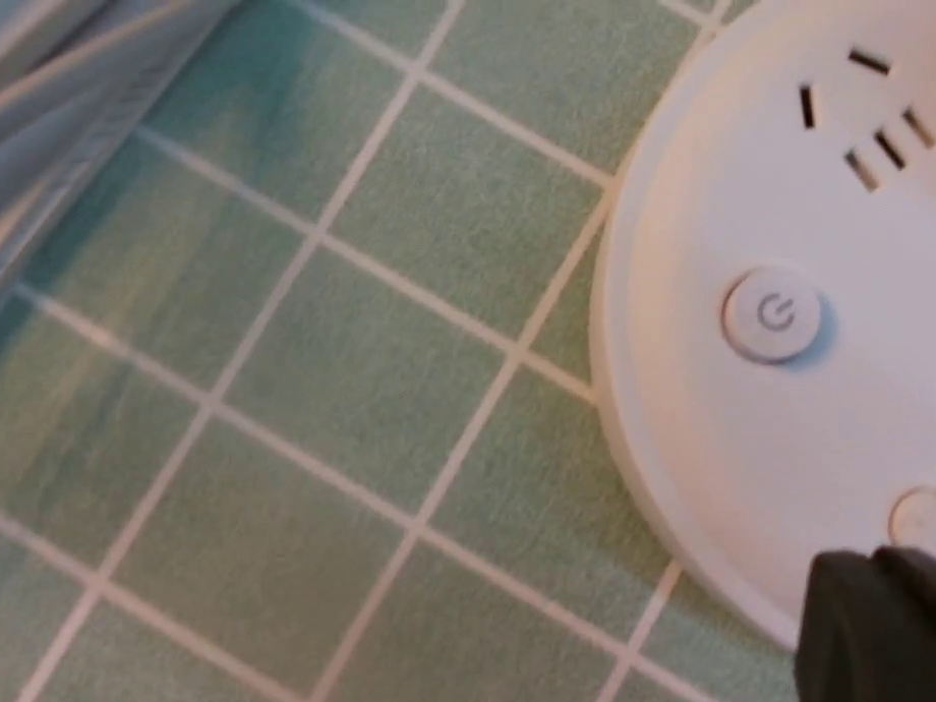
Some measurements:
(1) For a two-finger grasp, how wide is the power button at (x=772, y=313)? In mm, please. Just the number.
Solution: 15
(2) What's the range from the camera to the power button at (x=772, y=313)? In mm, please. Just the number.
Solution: 144
